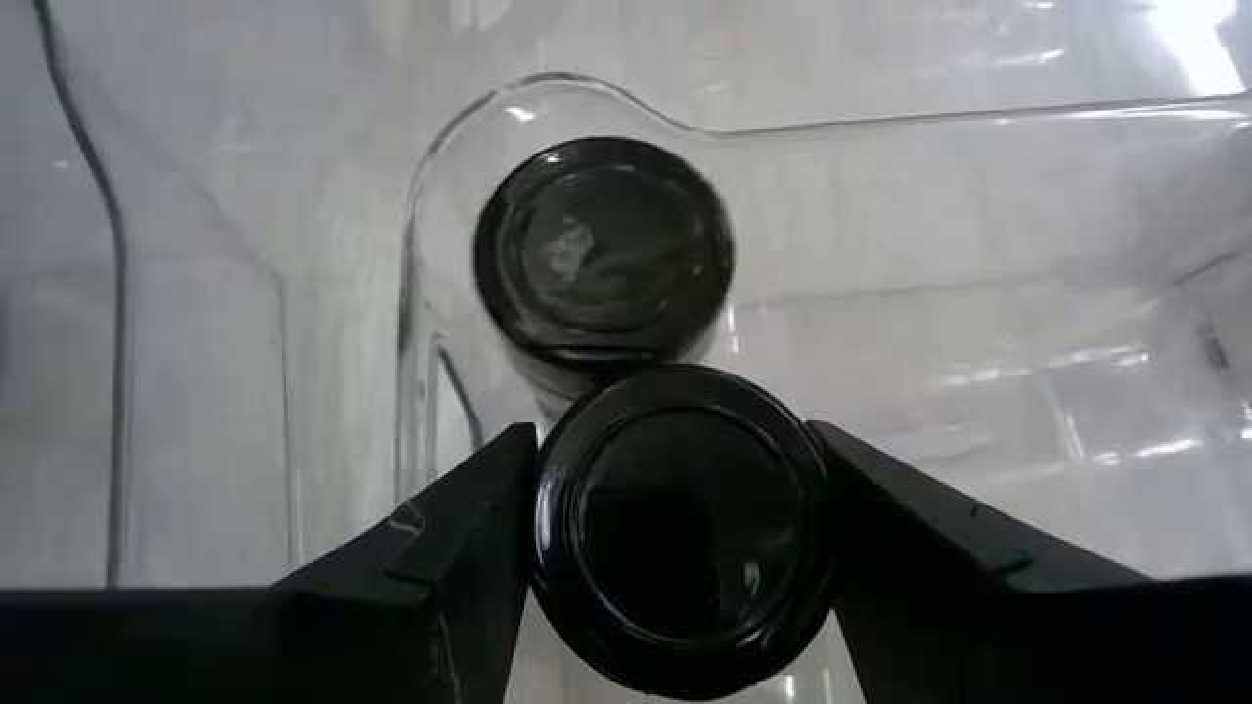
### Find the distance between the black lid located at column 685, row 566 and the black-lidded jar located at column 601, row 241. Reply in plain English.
That's roughly 5.2 centimetres.

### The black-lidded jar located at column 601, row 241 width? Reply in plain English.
That'd be about 4.1 centimetres.

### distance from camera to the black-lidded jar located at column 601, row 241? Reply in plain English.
I'd say 10.5 centimetres.

